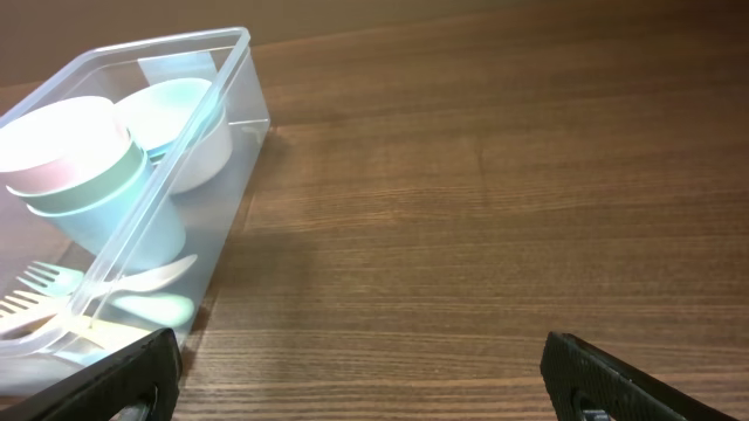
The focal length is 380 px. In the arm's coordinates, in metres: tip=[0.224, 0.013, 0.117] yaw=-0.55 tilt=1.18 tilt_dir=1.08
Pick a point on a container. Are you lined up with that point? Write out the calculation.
Container: pixel (45, 354)
Where the gripper would land if it went straight down: below the picture
Offset right in the picture ≈ -0.156 m
Offset up in the picture ≈ 0.026 m
Picture right, in the arm's axes = (cos(yaw), sin(yaw)) = (cos(-0.55), sin(-0.55)) = (0.853, -0.523)
Picture up, in the arm's axes = (-sin(yaw), cos(yaw)) = (0.523, 0.853)
Move = offset right × picture right + offset up × picture up = -0.156 × (0.853, -0.523) + 0.026 × (0.523, 0.853) = (-0.119, 0.104) m
New position = tip + move = (0.224, 0.013) + (-0.119, 0.104) = (0.105, 0.117) m
Distance to move = √((-0.119)² + 0.104²) = 0.158 m
Lined up (within 0.02 m)? 0.158 ≥ 0.02, so no
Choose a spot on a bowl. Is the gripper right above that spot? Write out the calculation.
Bowl: pixel (74, 198)
Where the gripper would land if it went straight down: below the picture
Offset right in the picture ≈ -0.183 m
Offset up in the picture ≈ 0.114 m
Picture right, in the arm's axes = (cos(yaw), sin(yaw)) = (cos(-0.55), sin(-0.55)) = (0.853, -0.523)
Picture up, in the arm's axes = (-sin(yaw), cos(yaw)) = (0.523, 0.853)
Move = offset right × picture right + offset up × picture up = -0.183 × (0.853, -0.523) + 0.114 × (0.523, 0.853) = (-0.096, 0.193) m
New position = tip + move = (0.224, 0.013) + (-0.096, 0.193) = (0.128, 0.206) m
Distance to move = √((-0.096)² + 0.193²) = 0.216 m
Lined up (within 0.02 m)? 0.216 ≥ 0.02, so no
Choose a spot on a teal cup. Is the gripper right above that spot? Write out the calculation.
Teal cup: pixel (89, 223)
Where the gripper would land if it went straight down: below the picture
Offset right in the picture ≈ -0.186 m
Offset up in the picture ≈ 0.112 m
Picture right, in the arm's axes = (cos(yaw), sin(yaw)) = (cos(-0.55), sin(-0.55)) = (0.853, -0.523)
Picture up, in the arm's axes = (-sin(yaw), cos(yaw)) = (0.523, 0.853)
Move = offset right × picture right + offset up × picture up = -0.186 × (0.853, -0.523) + 0.112 × (0.523, 0.853) = (-0.100, 0.193) m
New position = tip + move = (0.224, 0.013) + (-0.100, 0.193) = (0.124, 0.206) m
Distance to move = √((-0.100)² + 0.193²) = 0.217 m
Lined up (within 0.02 m)? 0.217 ≥ 0.02, so no
